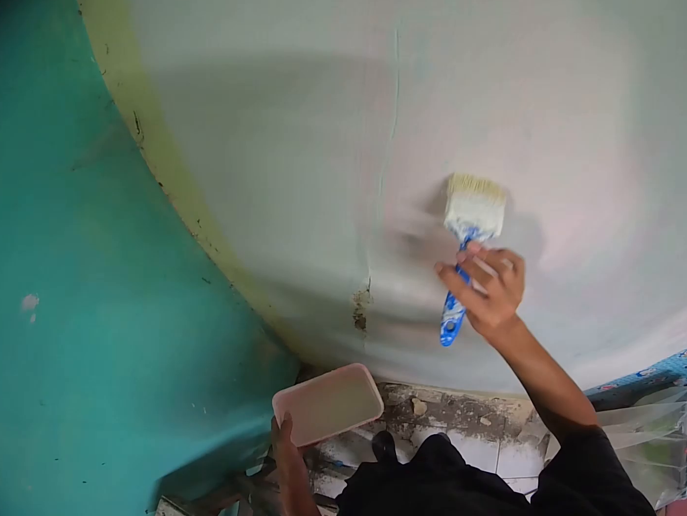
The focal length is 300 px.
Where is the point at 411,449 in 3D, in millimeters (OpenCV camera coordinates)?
(319, 936, 1235)

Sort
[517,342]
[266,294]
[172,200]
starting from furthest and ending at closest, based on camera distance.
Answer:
[266,294] > [172,200] > [517,342]

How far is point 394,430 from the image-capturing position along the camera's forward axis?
1.297 metres

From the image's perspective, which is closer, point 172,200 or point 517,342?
point 517,342

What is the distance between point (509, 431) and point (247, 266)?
1.496 m

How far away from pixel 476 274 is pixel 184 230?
538 millimetres

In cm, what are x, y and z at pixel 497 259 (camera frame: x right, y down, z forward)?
(15.7, 0.0, 28.0)

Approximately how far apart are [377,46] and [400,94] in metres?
0.052

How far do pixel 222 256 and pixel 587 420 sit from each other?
0.747 meters

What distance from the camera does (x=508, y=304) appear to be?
0.273 m

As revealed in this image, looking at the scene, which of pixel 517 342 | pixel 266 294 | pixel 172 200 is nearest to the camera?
pixel 517 342

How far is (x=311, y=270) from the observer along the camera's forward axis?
59.3 cm

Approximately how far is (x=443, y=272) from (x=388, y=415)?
129.1cm

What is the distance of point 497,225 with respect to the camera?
28.7 cm

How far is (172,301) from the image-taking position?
0.541m

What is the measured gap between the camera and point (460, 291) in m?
0.288

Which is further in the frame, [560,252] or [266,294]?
[266,294]

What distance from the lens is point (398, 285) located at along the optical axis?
535 millimetres

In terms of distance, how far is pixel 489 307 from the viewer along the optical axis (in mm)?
278

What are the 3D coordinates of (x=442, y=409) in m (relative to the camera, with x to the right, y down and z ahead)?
(0.491, 0.764, 1.328)

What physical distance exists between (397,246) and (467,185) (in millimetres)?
168

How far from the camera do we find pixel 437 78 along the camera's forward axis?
0.219 meters
